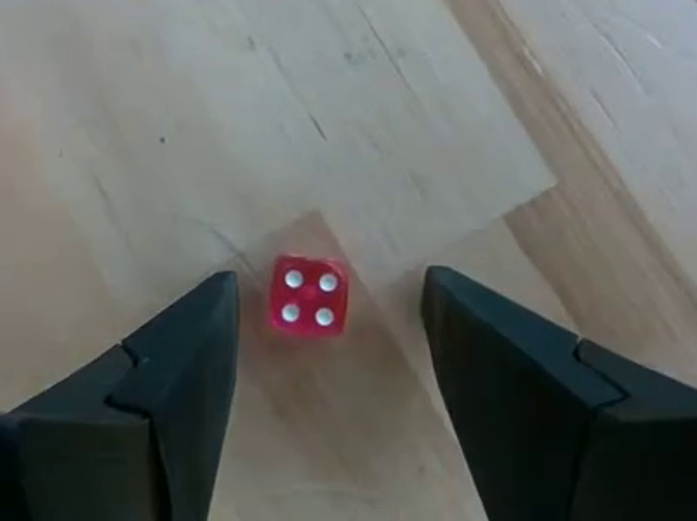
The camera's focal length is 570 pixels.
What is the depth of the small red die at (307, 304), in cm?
10.5
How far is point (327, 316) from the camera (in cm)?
10.5
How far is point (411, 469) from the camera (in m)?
0.11
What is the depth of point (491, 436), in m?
0.08
